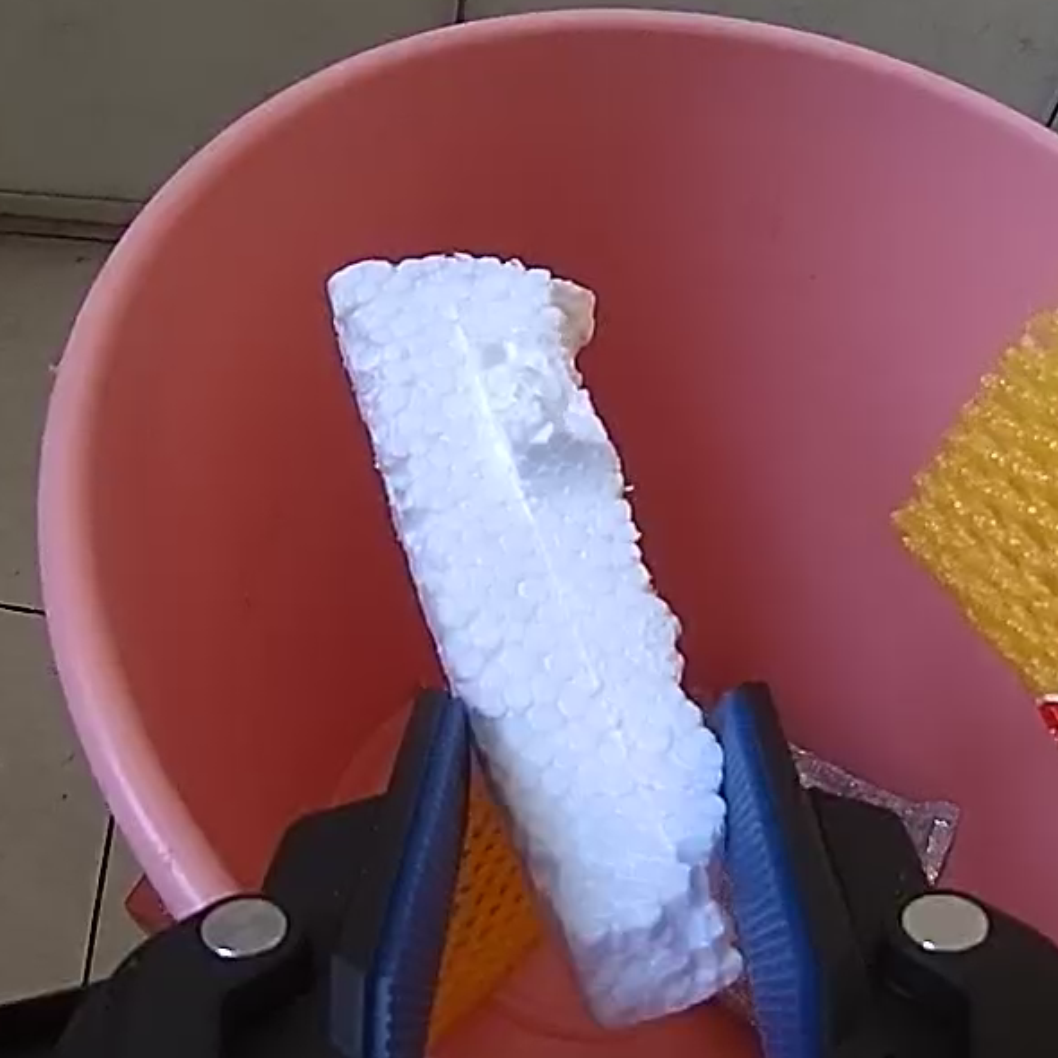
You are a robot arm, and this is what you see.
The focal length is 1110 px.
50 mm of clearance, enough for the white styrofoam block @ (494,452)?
Yep

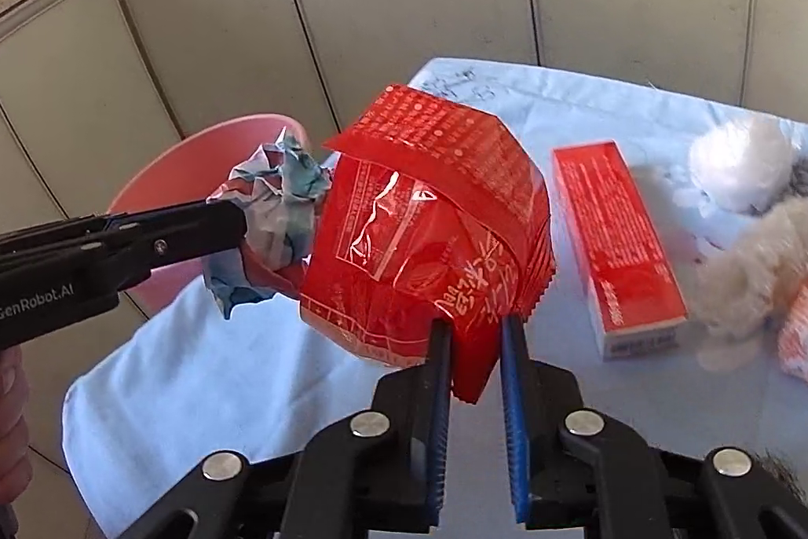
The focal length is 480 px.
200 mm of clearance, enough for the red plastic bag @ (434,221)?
Yep

